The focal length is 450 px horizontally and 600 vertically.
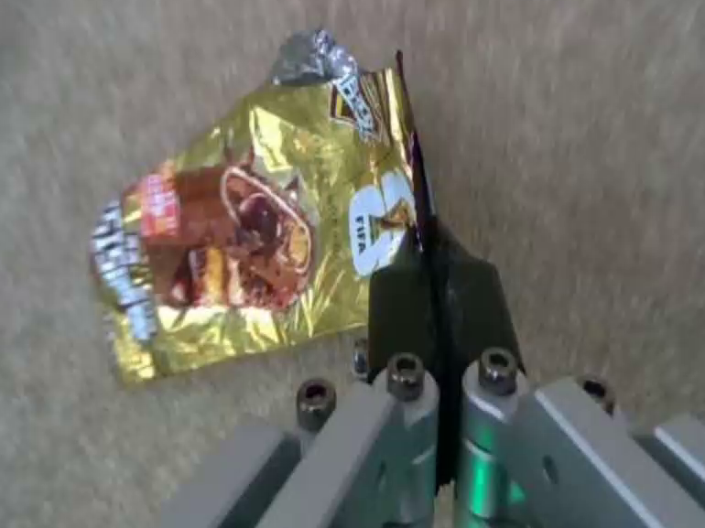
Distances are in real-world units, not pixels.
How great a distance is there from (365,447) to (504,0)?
171 millimetres

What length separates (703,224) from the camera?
6.11 inches

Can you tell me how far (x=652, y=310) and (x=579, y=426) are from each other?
0.383ft

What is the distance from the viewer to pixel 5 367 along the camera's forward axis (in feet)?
0.895

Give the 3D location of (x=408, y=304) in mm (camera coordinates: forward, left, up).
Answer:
(108, -14, -7)

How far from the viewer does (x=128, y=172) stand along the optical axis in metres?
0.255

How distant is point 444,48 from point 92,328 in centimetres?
21.8

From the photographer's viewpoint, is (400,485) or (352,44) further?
(352,44)

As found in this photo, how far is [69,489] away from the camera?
0.814 feet

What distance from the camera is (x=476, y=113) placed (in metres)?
0.188

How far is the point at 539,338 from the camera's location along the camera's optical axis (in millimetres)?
172

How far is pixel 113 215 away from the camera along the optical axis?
222 mm

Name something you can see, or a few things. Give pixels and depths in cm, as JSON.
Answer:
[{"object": "gold-brown snack wrapper", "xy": [254, 230], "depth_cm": 19.5}, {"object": "carpet", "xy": [628, 112], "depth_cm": 16.7}]

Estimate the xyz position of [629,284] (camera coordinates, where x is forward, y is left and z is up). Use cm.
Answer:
(16.2, -10.7, -0.6)

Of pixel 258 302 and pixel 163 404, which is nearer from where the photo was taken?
pixel 258 302

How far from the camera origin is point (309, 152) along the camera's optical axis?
184 mm

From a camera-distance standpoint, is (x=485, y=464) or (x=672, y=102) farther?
(x=672, y=102)

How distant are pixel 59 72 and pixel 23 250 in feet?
0.274
